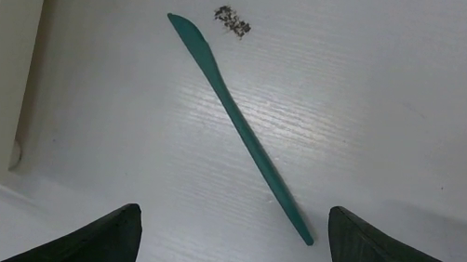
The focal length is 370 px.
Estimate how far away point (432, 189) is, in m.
0.207
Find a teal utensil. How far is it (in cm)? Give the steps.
Location: (188, 32)
Opposite edges: (179, 16), (313, 240)
Apparent size = sqrt((313 - 179)^2 + (240 - 16)^2) = 261 px
True size: about 18.0 cm
Distance from the camera = focal length * true size / apparent size = 370 * 18.0 / 261 = 25.5 cm
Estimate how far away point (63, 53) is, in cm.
29.9
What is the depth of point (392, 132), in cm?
21.3
